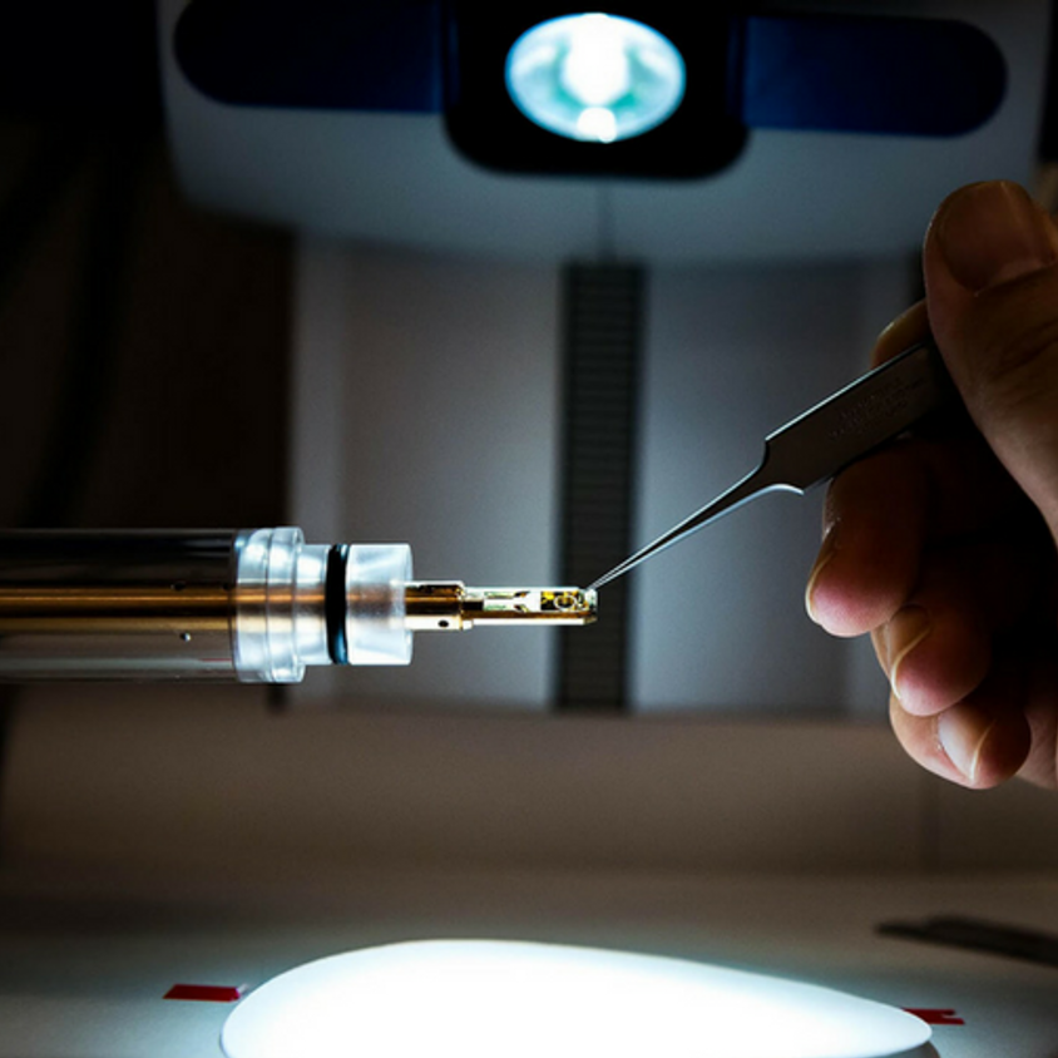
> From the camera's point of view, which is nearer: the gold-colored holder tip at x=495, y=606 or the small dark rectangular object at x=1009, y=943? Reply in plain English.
Between the small dark rectangular object at x=1009, y=943 and the gold-colored holder tip at x=495, y=606, the nearer to the camera turns out to be the gold-colored holder tip.
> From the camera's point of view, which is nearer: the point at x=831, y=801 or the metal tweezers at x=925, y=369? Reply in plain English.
Between the metal tweezers at x=925, y=369 and the point at x=831, y=801, the nearer to the camera turns out to be the metal tweezers at x=925, y=369.
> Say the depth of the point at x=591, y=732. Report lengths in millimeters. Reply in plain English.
The depth of the point at x=591, y=732 is 380 mm.
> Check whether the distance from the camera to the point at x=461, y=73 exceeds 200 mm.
Yes
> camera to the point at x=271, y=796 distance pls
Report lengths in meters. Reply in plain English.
The point at x=271, y=796 has a depth from the camera of 0.377 m.
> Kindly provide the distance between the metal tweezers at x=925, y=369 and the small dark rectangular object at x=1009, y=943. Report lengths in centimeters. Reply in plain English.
The Euclidean distance from the metal tweezers at x=925, y=369 to the small dark rectangular object at x=1009, y=943 measures 10.8 cm.
